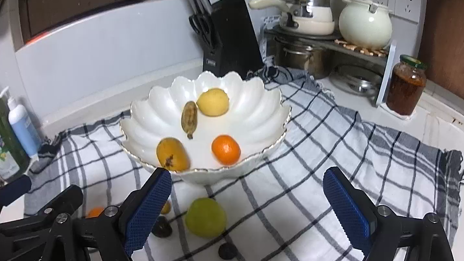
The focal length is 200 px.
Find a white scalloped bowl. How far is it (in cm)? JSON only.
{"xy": [255, 120], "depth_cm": 38.2}
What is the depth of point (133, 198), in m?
0.074
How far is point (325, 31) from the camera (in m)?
0.512
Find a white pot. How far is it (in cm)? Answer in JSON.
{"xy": [365, 25], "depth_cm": 40.9}
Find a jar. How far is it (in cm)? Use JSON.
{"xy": [409, 78], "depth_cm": 36.4}
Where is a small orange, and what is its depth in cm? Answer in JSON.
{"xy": [225, 147], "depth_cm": 27.7}
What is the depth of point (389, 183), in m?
0.253
